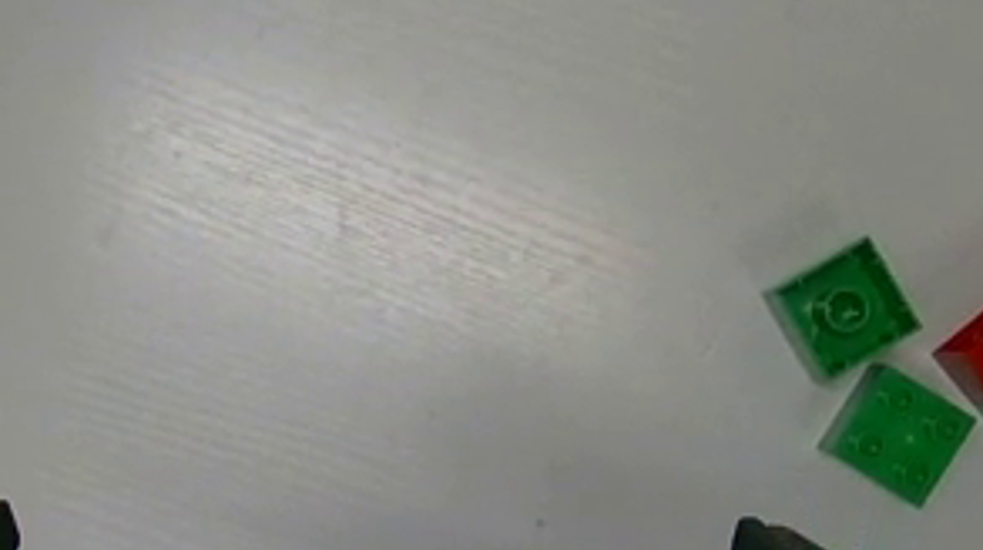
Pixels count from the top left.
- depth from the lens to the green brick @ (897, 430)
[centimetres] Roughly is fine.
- About 39 cm.
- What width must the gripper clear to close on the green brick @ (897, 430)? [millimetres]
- About 36 mm across.
